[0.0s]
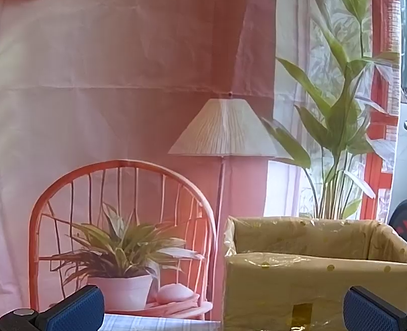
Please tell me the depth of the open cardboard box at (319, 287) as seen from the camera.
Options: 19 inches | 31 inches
19 inches
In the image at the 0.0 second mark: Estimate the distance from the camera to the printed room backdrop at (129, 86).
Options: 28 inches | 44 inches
28 inches
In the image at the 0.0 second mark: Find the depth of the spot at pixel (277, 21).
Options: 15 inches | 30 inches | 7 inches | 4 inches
30 inches
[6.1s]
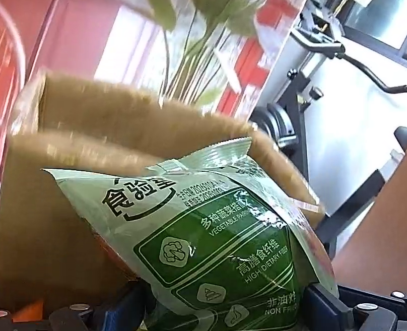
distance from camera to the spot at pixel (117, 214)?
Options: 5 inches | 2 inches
5 inches
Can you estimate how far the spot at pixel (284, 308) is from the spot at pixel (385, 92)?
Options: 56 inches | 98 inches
56 inches
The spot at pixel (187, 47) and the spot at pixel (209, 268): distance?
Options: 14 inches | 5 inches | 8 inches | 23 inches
23 inches
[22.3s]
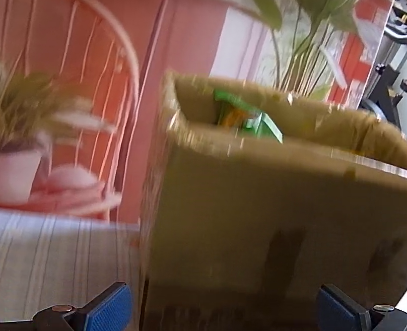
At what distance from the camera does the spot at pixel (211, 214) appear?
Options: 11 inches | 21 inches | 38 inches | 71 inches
11 inches
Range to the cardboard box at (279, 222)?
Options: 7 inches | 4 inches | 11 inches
11 inches
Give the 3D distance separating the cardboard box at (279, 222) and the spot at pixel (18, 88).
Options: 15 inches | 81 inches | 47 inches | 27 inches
15 inches
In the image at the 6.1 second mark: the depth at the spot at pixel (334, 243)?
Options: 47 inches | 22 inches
47 inches
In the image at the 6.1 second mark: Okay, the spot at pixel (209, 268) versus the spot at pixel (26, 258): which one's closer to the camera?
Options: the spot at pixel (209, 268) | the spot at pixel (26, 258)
the spot at pixel (209, 268)
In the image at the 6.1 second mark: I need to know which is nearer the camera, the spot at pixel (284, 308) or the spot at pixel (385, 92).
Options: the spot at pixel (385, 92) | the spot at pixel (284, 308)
the spot at pixel (284, 308)
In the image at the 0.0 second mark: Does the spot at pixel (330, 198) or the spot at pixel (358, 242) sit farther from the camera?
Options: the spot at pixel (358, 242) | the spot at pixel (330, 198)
the spot at pixel (330, 198)
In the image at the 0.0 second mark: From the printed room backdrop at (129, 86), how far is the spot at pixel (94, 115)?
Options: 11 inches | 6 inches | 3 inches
3 inches
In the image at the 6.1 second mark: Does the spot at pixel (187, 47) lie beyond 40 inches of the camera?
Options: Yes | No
No
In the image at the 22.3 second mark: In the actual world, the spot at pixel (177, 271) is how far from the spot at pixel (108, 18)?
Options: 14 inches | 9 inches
14 inches
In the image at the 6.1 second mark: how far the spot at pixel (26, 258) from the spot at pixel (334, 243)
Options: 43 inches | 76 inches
43 inches
